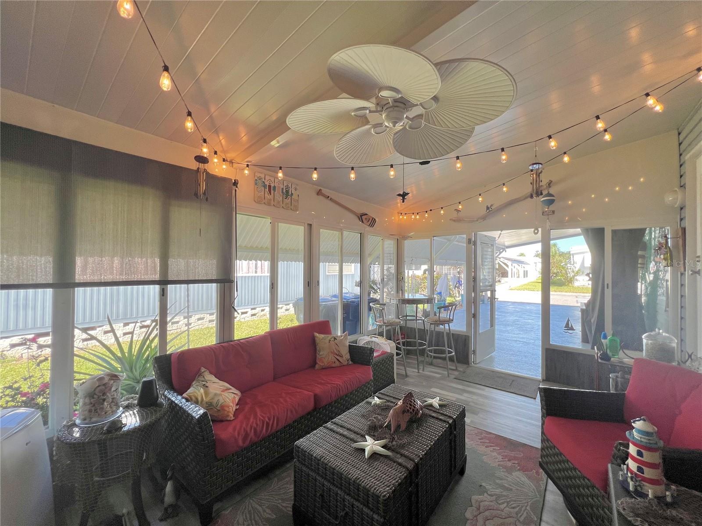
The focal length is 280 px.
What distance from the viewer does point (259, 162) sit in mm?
3035

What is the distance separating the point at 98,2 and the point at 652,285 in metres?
5.30

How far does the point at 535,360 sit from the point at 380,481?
4535 millimetres

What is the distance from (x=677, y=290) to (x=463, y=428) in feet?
9.99

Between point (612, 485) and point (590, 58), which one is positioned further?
point (590, 58)

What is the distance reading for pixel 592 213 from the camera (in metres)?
3.65

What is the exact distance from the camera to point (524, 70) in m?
2.08

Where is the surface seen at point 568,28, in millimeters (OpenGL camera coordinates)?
(1342, 1445, -1733)

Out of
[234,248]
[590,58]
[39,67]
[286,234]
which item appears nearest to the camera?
[39,67]

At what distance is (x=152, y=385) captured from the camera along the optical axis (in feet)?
6.36

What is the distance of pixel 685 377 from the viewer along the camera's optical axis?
5.41ft

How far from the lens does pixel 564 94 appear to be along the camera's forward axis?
2.34 metres

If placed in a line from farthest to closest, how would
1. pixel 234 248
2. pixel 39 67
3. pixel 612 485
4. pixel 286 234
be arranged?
1. pixel 286 234
2. pixel 234 248
3. pixel 39 67
4. pixel 612 485

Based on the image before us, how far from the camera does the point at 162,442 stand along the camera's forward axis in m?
2.04

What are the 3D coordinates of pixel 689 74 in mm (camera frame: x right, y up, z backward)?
(2614, 1457, -2170)

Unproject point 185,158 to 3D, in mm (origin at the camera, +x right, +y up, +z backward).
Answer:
(-1496, 945, -2541)

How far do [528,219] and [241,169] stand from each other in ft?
12.9

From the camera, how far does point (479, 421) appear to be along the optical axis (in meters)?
2.86

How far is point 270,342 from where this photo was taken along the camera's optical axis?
9.17 feet

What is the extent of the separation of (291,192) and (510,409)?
141 inches

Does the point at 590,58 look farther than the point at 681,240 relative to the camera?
No

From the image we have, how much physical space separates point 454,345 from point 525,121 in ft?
11.3

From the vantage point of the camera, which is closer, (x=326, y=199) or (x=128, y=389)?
(x=128, y=389)
